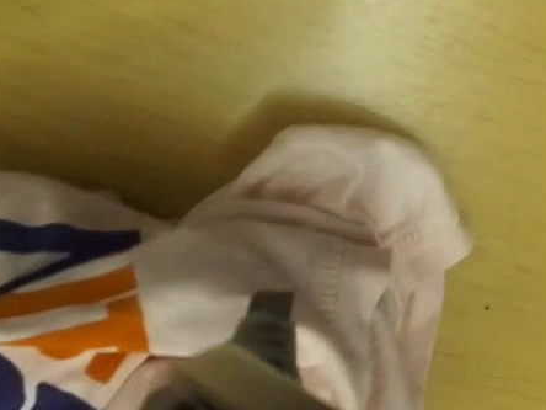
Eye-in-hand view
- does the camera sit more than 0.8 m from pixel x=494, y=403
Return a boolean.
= false
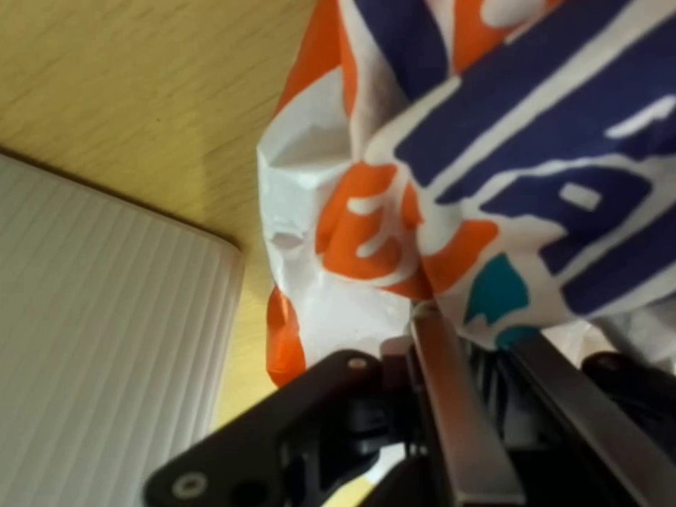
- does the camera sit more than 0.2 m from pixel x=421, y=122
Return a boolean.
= false
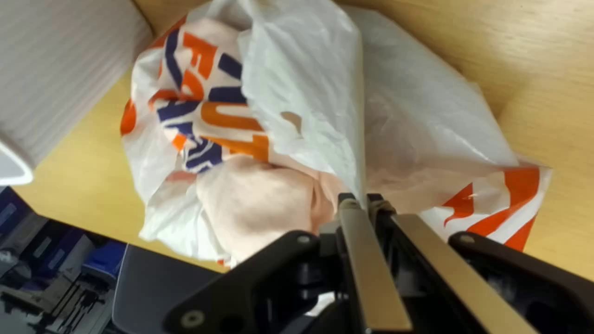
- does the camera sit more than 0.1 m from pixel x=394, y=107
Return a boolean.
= true
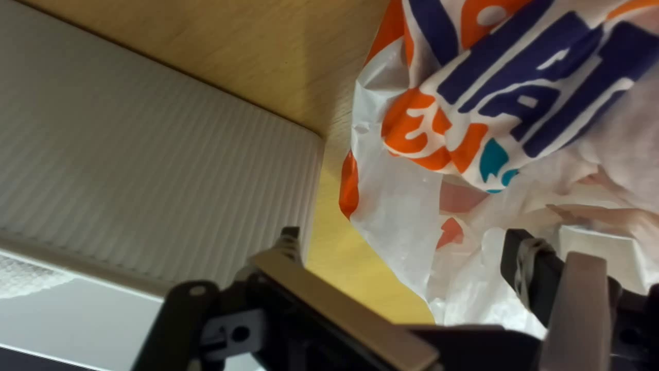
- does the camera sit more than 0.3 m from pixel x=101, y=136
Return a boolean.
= false
